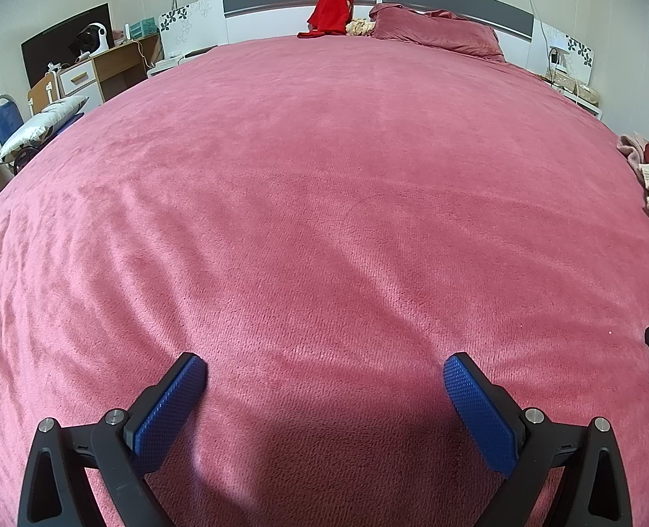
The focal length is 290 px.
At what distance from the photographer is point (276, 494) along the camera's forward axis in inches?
2.53

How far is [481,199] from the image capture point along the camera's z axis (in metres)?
0.152

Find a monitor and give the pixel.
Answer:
(63,46)

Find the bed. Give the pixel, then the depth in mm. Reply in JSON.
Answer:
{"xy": [324, 189], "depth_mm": 154}

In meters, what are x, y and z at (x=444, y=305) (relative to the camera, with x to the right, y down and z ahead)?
(0.047, 0.016, 0.105)

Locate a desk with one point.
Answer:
(115, 65)

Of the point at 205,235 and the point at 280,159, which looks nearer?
the point at 205,235

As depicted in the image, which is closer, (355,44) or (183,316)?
(183,316)

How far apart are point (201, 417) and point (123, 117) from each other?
450 mm

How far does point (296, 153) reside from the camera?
0.596ft

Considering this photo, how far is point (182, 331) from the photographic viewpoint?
0.099m

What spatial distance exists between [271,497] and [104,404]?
72 mm

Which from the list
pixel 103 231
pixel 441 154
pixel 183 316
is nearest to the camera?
pixel 183 316

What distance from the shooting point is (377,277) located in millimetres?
114

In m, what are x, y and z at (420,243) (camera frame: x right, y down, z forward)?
(0.044, -0.009, 0.127)

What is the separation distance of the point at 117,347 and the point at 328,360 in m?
0.086

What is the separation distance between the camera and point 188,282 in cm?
11.4

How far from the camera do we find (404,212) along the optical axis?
141mm

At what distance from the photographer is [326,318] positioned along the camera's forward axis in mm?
103

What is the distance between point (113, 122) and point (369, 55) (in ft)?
1.726
